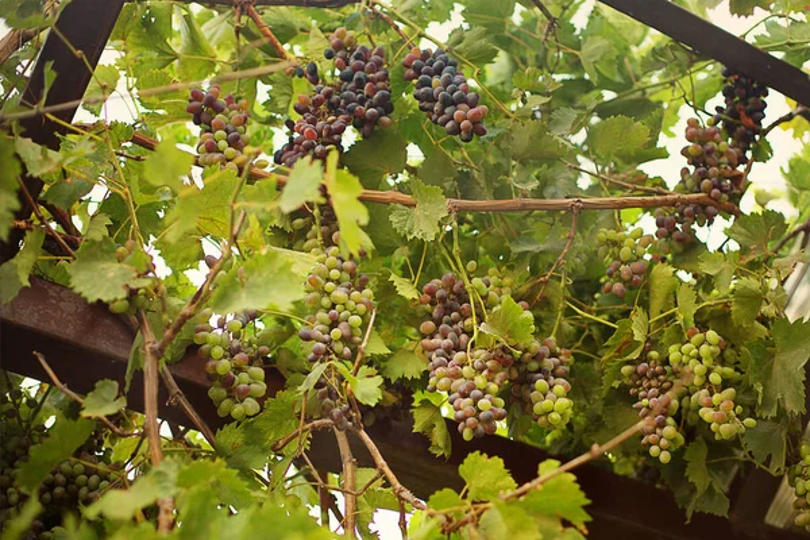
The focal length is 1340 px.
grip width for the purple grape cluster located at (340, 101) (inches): 4
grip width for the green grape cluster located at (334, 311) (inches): 3
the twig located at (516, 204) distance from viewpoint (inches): 63
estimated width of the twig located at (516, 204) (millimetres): 13
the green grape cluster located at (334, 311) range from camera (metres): 1.48
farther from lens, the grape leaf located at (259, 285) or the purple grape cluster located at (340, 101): purple grape cluster
